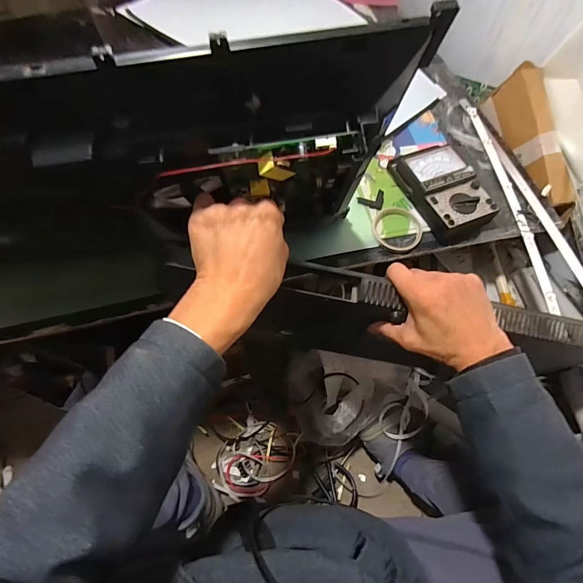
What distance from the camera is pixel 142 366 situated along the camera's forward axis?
26.7 cm

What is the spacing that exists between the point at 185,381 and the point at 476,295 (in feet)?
0.977

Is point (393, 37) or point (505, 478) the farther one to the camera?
point (505, 478)

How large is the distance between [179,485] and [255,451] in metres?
0.186

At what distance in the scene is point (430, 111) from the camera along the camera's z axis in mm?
777

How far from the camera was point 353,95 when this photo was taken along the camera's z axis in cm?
27.6

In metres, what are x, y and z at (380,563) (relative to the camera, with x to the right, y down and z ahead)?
(0.095, 0.291, 0.383)

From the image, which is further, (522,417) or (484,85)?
(484,85)

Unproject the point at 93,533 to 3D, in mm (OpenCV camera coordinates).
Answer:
(-124, 151, 224)

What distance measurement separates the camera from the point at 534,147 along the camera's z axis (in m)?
0.686

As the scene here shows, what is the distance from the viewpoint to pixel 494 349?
1.158ft

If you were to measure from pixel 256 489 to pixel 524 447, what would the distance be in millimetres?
541

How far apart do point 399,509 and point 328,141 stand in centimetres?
68.5

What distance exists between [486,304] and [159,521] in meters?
0.536

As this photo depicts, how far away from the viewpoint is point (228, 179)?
33.0 cm

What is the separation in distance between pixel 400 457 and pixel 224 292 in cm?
54.7

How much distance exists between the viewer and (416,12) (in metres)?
1.018

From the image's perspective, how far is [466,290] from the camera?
0.373 metres

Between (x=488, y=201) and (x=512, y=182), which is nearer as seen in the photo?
(x=488, y=201)

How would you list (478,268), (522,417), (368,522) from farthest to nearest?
(478,268) > (368,522) > (522,417)

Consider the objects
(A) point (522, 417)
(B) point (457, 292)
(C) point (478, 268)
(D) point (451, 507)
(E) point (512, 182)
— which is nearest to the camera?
(A) point (522, 417)

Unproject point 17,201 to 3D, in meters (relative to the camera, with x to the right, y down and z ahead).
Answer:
(-0.290, -0.096, 0.380)

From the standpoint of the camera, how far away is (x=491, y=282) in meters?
0.769
